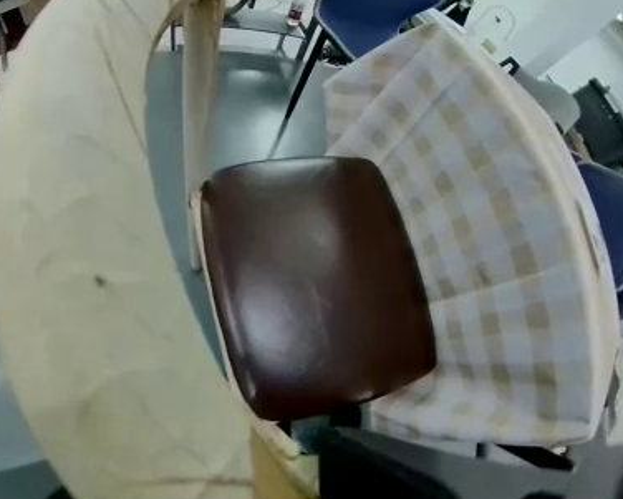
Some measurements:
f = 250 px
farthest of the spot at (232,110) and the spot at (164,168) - the spot at (232,110)
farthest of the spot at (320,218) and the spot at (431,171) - the spot at (431,171)
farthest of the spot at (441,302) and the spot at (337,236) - the spot at (441,302)
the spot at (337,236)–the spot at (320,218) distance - 3.2 cm
